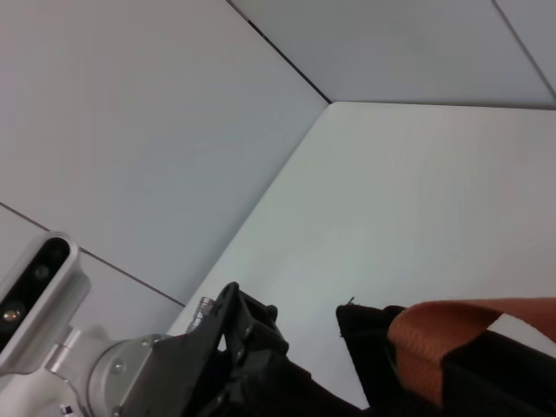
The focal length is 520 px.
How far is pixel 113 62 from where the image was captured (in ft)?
2.391

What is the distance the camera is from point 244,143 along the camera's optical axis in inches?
33.46

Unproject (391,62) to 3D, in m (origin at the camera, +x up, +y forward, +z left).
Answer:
(0.182, 0.655, -0.133)

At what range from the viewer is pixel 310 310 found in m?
0.606

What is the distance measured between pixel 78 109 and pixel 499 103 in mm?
535

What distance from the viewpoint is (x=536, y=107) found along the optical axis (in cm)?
54.3

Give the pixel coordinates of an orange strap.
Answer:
[460, 334]

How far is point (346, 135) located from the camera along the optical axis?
0.774 meters

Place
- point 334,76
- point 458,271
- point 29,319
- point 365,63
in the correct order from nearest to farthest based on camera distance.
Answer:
point 29,319 → point 458,271 → point 365,63 → point 334,76

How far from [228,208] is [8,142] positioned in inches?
12.98

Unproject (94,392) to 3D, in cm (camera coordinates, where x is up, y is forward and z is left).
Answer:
(-10.4, 30.1, 10.7)

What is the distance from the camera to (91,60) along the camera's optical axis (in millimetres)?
715

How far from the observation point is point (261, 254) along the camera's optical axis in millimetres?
747

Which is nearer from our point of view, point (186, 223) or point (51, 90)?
point (51, 90)

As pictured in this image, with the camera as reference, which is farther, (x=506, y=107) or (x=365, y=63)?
(x=365, y=63)

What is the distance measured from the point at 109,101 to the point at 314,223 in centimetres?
33.3

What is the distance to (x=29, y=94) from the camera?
0.690 meters

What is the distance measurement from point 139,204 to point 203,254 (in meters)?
0.138
